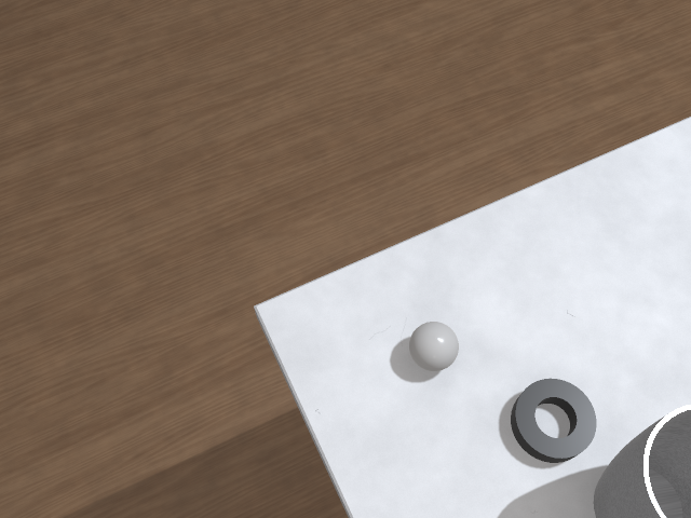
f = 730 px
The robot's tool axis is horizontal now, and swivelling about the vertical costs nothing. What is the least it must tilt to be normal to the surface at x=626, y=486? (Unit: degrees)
2
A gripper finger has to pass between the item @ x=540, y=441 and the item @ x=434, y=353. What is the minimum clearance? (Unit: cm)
6
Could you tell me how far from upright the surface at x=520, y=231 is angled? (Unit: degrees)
90
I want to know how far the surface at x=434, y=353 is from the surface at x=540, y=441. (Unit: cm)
10
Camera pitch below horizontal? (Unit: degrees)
64
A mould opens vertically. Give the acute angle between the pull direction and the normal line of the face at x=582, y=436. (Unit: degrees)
0
